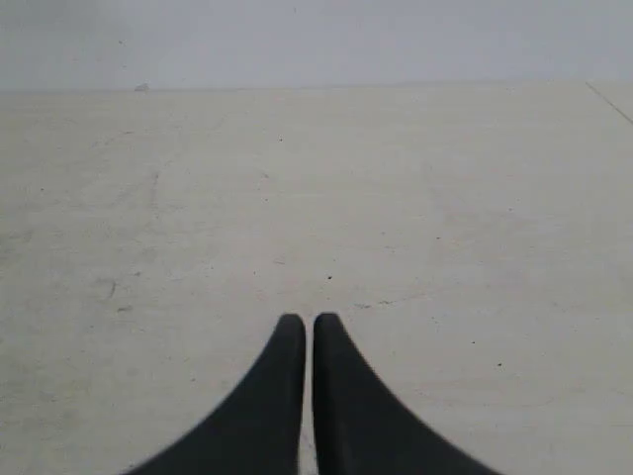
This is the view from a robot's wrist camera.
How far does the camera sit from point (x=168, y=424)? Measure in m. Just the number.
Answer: 0.275
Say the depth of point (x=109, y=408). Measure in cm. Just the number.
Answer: 28.4
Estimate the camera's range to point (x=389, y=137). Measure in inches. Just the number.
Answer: 21.1
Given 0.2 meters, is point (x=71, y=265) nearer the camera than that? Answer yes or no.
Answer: no
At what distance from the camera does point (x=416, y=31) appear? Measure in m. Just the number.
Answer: 0.602
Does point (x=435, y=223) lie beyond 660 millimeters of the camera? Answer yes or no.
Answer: no
